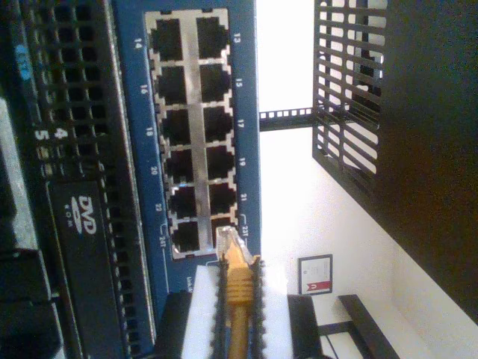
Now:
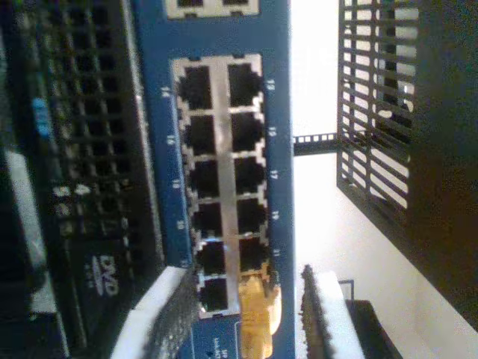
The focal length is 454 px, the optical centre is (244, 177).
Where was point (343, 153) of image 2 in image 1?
[318, 125]
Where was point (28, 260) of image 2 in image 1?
[12, 199]
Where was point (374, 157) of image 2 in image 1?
[347, 126]
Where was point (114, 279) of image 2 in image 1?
[92, 218]
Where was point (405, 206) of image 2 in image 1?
[374, 172]
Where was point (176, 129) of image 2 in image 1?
[149, 78]
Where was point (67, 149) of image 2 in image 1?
[46, 95]
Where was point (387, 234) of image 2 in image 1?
[358, 200]
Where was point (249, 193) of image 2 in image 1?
[217, 141]
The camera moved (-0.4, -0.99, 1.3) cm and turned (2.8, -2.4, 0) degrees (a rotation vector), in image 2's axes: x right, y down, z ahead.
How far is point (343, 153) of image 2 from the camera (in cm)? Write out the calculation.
Same point in image 1: (318, 125)
Lens distortion: small
Without the rotation = (318, 125) rotated by (-2.8, 2.4, 0) degrees = (337, 147)
Shift in x = 337 - 343 = -6 px, too small to triangulate
Estimated depth ≈ 62.3 cm
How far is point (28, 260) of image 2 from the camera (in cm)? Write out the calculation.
Same point in image 1: (12, 199)
Lens distortion: small
Without the rotation = (12, 199) rotated by (-2.8, 2.4, 0) degrees = (35, 221)
Shift in y = 221 - 260 = -39 px
Pixels from centre = 221 - 177 = 44 px
Depth = (focal length * move down - pixels from centre * move ahead) / shift = (454 * (-0.99) - 44 * 1.3) / (-39) = (-449.46 - 57.2) / (-39) = -506.66 / (-39) = 13.0 cm
